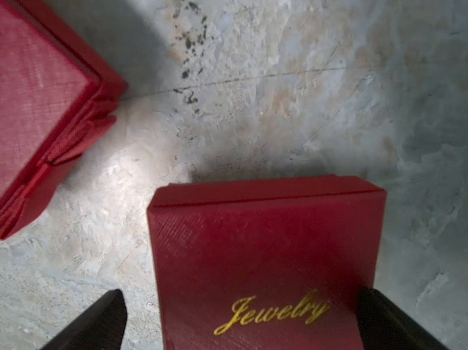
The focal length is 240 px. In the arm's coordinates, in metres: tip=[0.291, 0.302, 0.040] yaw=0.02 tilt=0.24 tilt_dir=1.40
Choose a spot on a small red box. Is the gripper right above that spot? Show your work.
Small red box: pixel (261, 270)
Where the gripper would land: (237, 304)
Gap right in the image ≈ 0.008 m
Gap up in the image ≈ 0.017 m
Image right, in the arm's axes = (cos(yaw), sin(yaw)) = (cos(0.02), sin(0.02)) = (1.000, 0.020)
Image up, in the arm's axes = (-sin(yaw), cos(yaw)) = (-0.020, 1.000)
Move = gap right · image right + gap up · image up = 0.008 · (1.000, 0.020) + 0.017 · (-0.020, 1.000) = (0.008, 0.017) m
New position = tip + move = (0.291, 0.302) + (0.008, 0.017) = (0.299, 0.319) m
Length of the move = √(0.008² + 0.017²) = 0.019 m
Lined up (within 0.02 m)? 0.019 < 0.02, so yes
